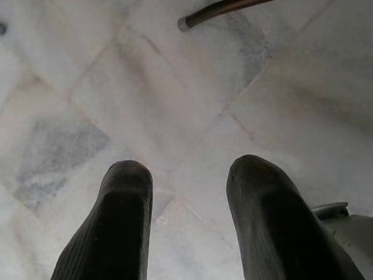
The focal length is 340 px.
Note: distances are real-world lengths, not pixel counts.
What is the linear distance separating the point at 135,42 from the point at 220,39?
0.583ft

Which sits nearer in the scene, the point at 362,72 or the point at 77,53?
the point at 362,72

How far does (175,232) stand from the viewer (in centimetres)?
68.6

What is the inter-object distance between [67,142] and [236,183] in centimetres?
69.3

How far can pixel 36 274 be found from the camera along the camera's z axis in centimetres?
74.0

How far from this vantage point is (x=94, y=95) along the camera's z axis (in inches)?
28.45

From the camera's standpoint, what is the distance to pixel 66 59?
2.417 ft

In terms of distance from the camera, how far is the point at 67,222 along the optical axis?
2.386 feet

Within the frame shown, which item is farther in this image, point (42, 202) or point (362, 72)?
point (42, 202)

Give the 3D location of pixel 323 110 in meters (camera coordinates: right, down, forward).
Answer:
(0.259, -0.056, 0.650)

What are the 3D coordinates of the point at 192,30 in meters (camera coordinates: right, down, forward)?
(0.012, -0.221, 0.692)

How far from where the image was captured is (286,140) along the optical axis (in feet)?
2.16

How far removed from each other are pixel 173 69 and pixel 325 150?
1.108 ft

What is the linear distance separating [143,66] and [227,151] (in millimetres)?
248

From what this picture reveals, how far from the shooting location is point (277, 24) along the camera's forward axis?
66.6cm

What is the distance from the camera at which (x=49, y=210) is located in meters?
0.74

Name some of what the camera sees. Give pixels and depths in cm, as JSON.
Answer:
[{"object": "pale tiled floor", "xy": [67, 81], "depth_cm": 73.5}]
